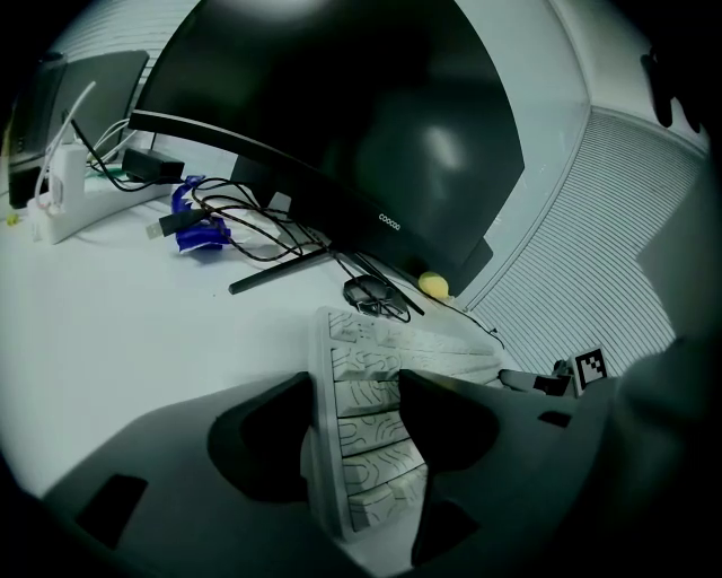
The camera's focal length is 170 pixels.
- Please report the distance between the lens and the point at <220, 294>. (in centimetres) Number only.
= 12.3
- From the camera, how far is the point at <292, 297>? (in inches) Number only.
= 6.9
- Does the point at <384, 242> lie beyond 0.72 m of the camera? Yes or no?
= No.
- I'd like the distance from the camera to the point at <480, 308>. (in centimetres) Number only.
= 77.3
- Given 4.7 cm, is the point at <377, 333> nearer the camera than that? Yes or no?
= No.
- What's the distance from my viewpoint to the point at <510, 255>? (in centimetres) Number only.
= 66.9
